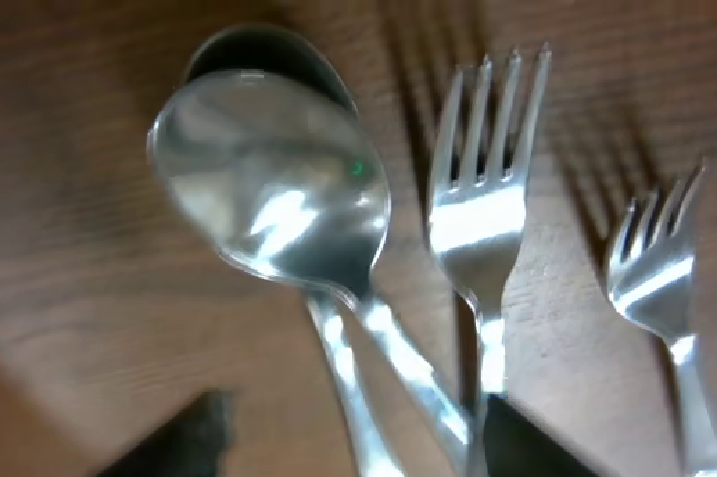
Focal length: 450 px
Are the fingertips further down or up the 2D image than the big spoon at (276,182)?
In the 2D image, the fingertips appear further down.
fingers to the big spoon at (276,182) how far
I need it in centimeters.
Around 5.0 centimeters, I'd say.
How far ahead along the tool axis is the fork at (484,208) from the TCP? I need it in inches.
That'd be 1.7 inches.
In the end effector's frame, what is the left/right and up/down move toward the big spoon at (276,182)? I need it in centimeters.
Go 1.3 centimeters left and 4.8 centimeters up.
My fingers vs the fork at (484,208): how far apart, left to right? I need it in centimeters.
3.6 centimeters right or so.
